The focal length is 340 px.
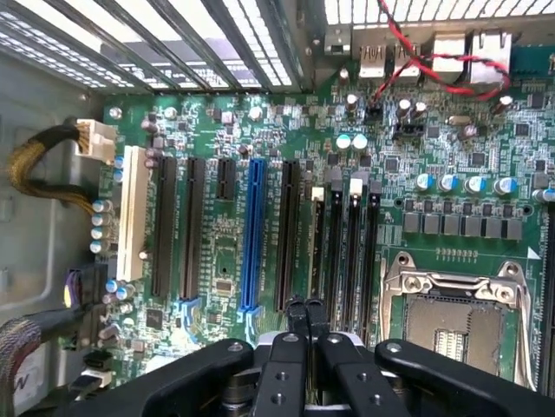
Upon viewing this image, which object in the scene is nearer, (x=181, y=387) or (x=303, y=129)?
(x=181, y=387)

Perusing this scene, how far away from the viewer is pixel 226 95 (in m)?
0.22

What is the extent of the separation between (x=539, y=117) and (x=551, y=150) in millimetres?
19

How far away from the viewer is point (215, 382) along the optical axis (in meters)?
0.09

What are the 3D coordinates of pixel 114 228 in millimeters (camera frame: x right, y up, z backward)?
(-112, -11, -233)

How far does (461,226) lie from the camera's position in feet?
0.61

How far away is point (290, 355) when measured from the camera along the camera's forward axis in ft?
0.32

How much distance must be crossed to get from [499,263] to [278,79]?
15.8 cm

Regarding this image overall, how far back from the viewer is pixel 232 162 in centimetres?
21.2

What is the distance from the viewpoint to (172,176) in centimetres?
22.0

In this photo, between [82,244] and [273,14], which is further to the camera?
[82,244]

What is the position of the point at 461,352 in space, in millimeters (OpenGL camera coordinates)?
(102, -77, -187)

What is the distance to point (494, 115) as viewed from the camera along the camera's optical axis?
0.19m

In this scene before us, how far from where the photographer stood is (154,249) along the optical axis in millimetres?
218

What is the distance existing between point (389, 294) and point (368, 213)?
0.05 metres

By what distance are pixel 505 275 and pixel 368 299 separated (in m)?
0.07

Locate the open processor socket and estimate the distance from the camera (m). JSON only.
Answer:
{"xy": [460, 316], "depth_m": 0.186}

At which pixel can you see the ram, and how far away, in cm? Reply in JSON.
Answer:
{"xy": [317, 243], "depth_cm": 20.2}

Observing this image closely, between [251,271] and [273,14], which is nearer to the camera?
[273,14]
